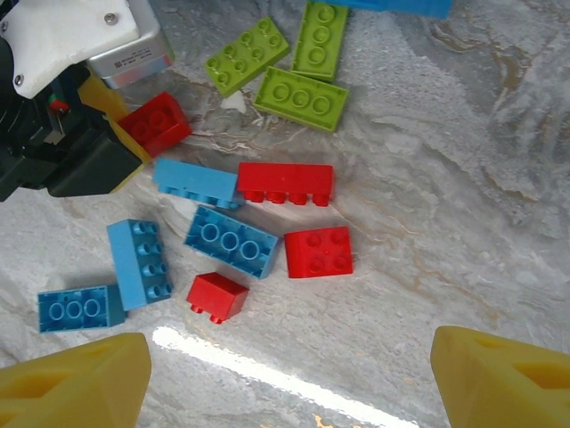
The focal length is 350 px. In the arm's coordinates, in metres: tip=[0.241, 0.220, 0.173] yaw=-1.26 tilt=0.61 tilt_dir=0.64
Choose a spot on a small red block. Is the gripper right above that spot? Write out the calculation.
Small red block: pixel (216, 296)
Going straight down, the gripper lands at: (339, 292)
Error right in the picture: about -0.079 m
Error up in the picture: about 0.000 m
Picture right, in the arm's axes = (cos(yaw), sin(yaw)) = (cos(-1.26), sin(-1.26)) = (0.306, -0.952)
Picture up, in the arm's axes = (-sin(yaw), cos(yaw)) = (0.952, 0.306)
Move = error right * picture right + error up * picture up = -0.079 * (0.306, -0.952) + 0.000 * (0.952, 0.306) = (-0.024, 0.075) m
Goal = tip + move = (0.241, 0.220) + (-0.024, 0.075) = (0.217, 0.295) m
Distance to move = sqrt((-0.024)^2 + 0.075^2) = 0.079 m
Lined up (within 0.02 m)? 0.079 >= 0.02, so no
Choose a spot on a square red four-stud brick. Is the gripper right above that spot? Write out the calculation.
Square red four-stud brick: pixel (318, 251)
Going straight down, the gripper lands at: (339, 292)
Error right in the picture: about -0.012 m
Error up in the picture: about 0.029 m
Picture right, in the arm's axes = (cos(yaw), sin(yaw)) = (cos(-1.26), sin(-1.26)) = (0.306, -0.952)
Picture up, in the arm's axes = (-sin(yaw), cos(yaw)) = (0.952, 0.306)
Move = error right * picture right + error up * picture up = -0.012 * (0.306, -0.952) + 0.029 * (0.952, 0.306) = (0.024, 0.020) m
Goal = tip + move = (0.241, 0.220) + (0.024, 0.020) = (0.265, 0.240) m
Distance to move = sqrt(0.024^2 + 0.020^2) = 0.031 m
Lined up (within 0.02 m)? 0.031 >= 0.02, so no
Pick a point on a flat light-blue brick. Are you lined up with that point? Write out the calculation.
Flat light-blue brick: pixel (196, 181)
Going straight down, the gripper lands at: (339, 292)
Error right in the picture: about -0.094 m
Error up in the picture: about 0.078 m
Picture right, in the arm's axes = (cos(yaw), sin(yaw)) = (cos(-1.26), sin(-1.26)) = (0.306, -0.952)
Picture up, in the arm's axes = (-sin(yaw), cos(yaw)) = (0.952, 0.306)
Move = error right * picture right + error up * picture up = -0.094 * (0.306, -0.952) + 0.078 * (0.952, 0.306) = (0.045, 0.113) m
Goal = tip + move = (0.241, 0.220) + (0.045, 0.113) = (0.286, 0.333) m
Distance to move = sqrt(0.045^2 + 0.113^2) = 0.122 m
Lined up (within 0.02 m)? 0.122 >= 0.02, so no
